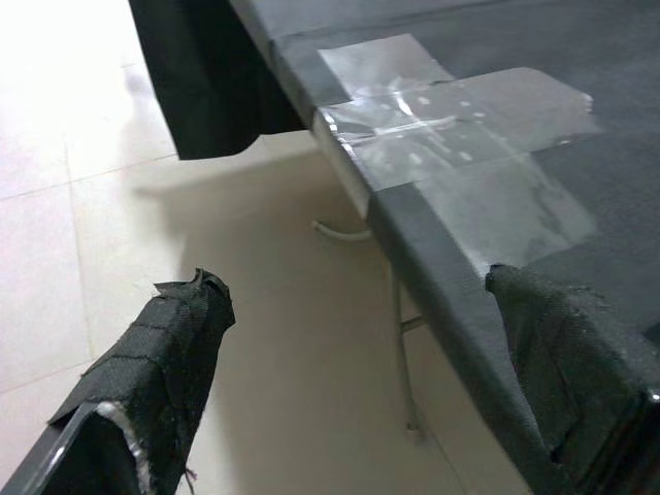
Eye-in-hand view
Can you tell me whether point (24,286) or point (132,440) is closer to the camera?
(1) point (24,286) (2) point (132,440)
(2) point (132,440)
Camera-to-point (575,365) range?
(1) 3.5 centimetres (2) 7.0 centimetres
(2) 7.0 centimetres
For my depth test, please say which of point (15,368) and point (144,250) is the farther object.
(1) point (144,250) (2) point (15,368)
(1) point (144,250)
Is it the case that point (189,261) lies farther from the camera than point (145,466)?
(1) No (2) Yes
(2) Yes
